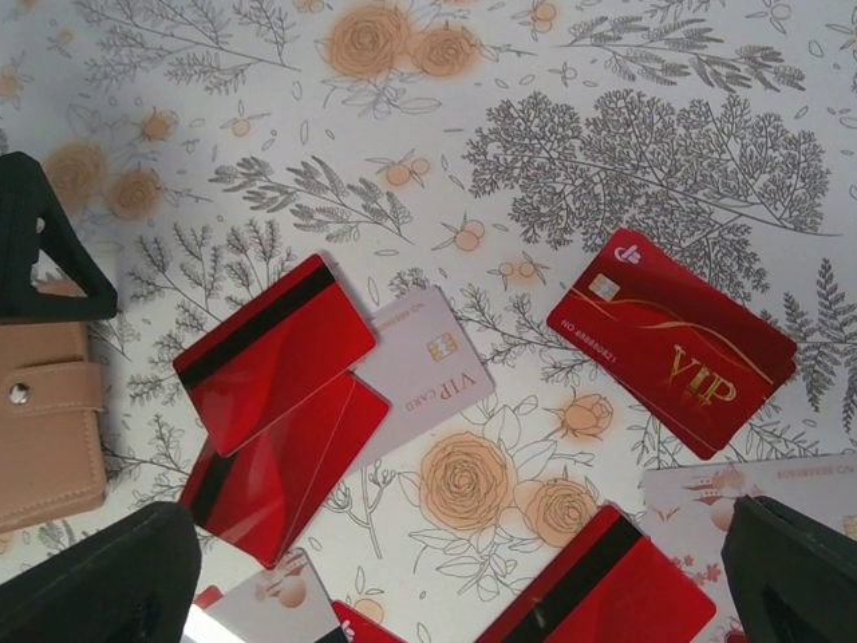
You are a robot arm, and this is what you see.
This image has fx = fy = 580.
[request] Does moving the tucked red card at pixel [687, 348] leftward, as the camera sees it, eat into the gap between it and the pale VIP card at pixel [422, 369]?
[reply] yes
[request] Reading across the image the way English is read, which one comes later, the pale VIP card at pixel [422, 369] or the tucked red card at pixel [687, 348]?
[reply] the tucked red card
